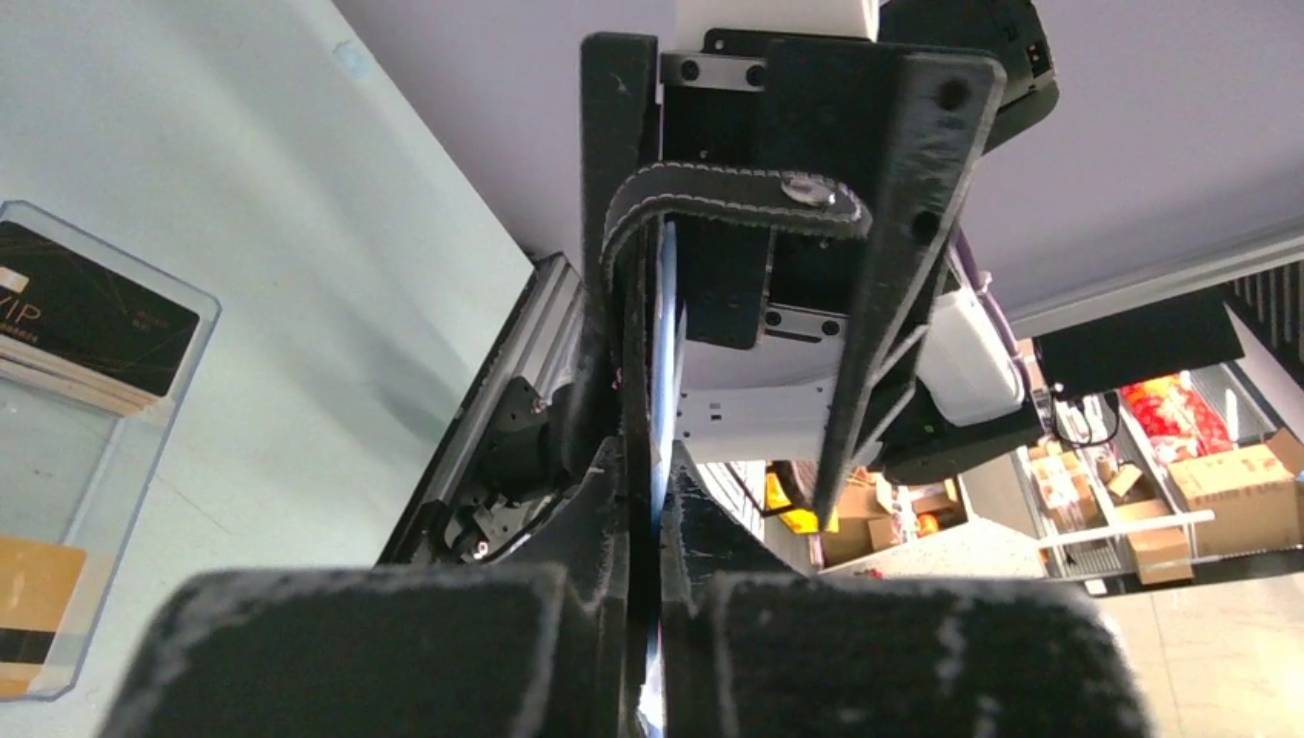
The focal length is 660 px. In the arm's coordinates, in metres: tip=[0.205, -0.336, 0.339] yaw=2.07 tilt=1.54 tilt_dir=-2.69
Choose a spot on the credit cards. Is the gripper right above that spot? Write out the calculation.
Credit cards: at (83, 308)
Where the gripper would land: (53, 644)
Offset right in the picture ≈ -0.061 m (measured parallel to the ground, though from here the point appears right of the landing spot)
Offset up in the picture ≈ 0.137 m
Picture right, in the arm's axes = (cos(yaw), sin(yaw)) = (cos(2.07), sin(2.07)) = (-0.479, 0.878)
Picture up, in the arm's axes = (-sin(yaw), cos(yaw)) = (-0.878, -0.479)
Move = offset right × picture right + offset up × picture up = -0.061 × (-0.479, 0.878) + 0.137 × (-0.878, -0.479) = (-0.091, -0.119) m
New position = tip + move = (0.205, -0.336) + (-0.091, -0.119) = (0.114, -0.455) m
Distance to move = √((-0.091)² + (-0.119)²) = 0.150 m
Lined up (within 0.02 m)? 0.150 ≥ 0.02, so no
